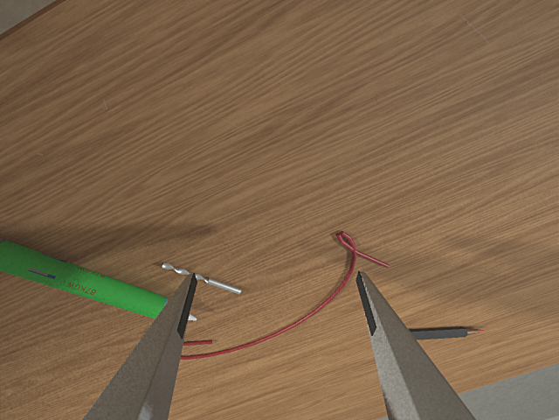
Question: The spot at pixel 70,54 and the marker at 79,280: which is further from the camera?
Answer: The marker at 79,280.

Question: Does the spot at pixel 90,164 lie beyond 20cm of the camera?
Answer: No.

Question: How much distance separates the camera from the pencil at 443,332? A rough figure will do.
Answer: 26cm.

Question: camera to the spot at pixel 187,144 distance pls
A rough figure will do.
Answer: 14cm.

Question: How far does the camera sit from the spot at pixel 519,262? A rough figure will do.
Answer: 22cm.

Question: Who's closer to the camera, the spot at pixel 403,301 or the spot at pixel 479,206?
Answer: The spot at pixel 479,206.

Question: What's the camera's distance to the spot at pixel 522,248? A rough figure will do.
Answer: 21cm.

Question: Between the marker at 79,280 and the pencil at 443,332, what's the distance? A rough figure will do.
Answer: 30cm.

